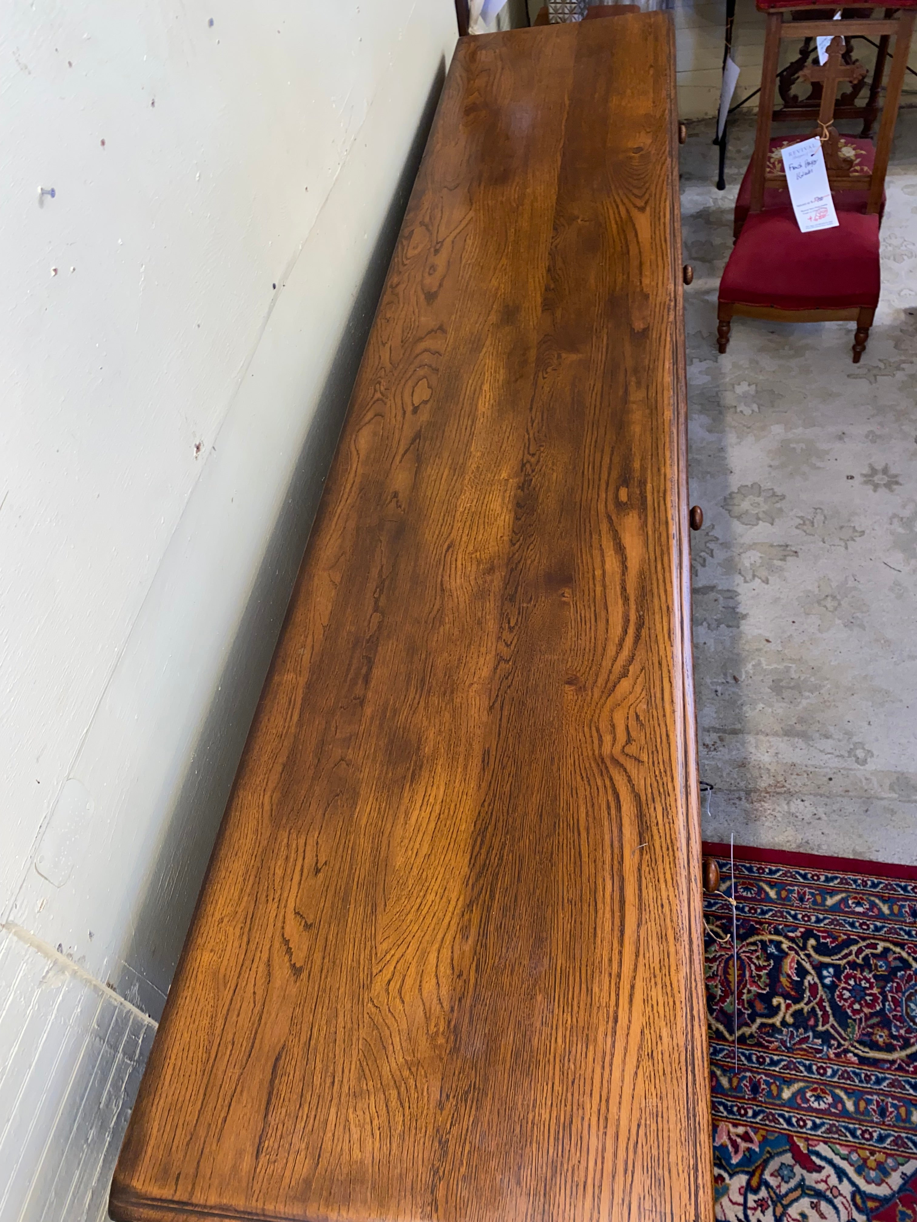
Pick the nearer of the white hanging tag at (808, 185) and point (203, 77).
Point (203, 77), it seems.

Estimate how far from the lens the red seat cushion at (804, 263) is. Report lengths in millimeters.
The camera is 3193 mm from the red seat cushion at (804, 263).

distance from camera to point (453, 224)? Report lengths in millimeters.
Its depth is about 2456 mm.

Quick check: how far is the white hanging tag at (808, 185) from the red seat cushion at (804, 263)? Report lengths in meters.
Roughly 0.192 m in a straight line.

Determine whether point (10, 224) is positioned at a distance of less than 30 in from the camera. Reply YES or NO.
NO

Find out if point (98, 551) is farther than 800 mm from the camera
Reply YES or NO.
YES

